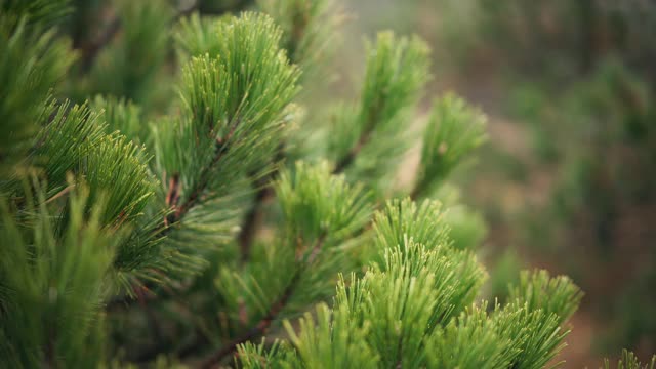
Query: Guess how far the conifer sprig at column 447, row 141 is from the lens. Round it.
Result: about 81 cm
